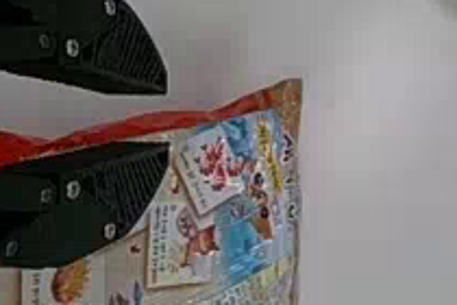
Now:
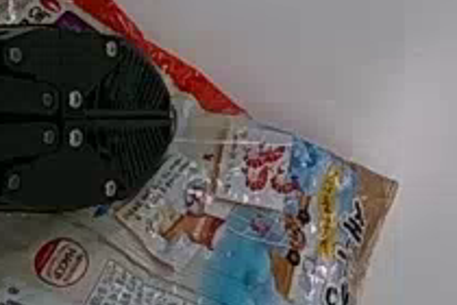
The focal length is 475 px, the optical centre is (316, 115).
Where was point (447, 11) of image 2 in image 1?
[362, 55]
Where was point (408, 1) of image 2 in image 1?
[324, 53]
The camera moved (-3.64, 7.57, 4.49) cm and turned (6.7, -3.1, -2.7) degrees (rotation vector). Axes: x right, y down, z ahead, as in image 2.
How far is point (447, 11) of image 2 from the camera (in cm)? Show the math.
Match in image 1: (362, 55)
Lens distortion: small
Corrected for the turn = (362, 55) rotated by (-6.7, 3.1, 2.7) degrees = (389, 113)
Shift in y = 113 - 11 = 102 px
Pixels from centre = 113 - 115 = -2 px
Depth = (focal length × move down - pixels from centre × move ahead) / shift = (475 × 7.57 - (-2) × 4.49) / 102 = (3595.75 - (-8.98)) / 102 = 3604.73 / 102 = 35.3 cm
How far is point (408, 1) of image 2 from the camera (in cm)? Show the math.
Match in image 1: (324, 53)
Lens distortion: small
Corrected for the turn = (324, 53) rotated by (-6.7, 3.1, 2.7) degrees = (351, 110)
Shift in y = 110 - 1 = 109 px
Pixels from centre = 110 - 115 = -5 px
Depth = (focal length × move down - pixels from centre × move ahead) / shift = (475 × 7.57 - (-5) × 4.49) / 109 = (3595.75 - (-22.45)) / 109 = 3618.2 / 109 = 33.2 cm
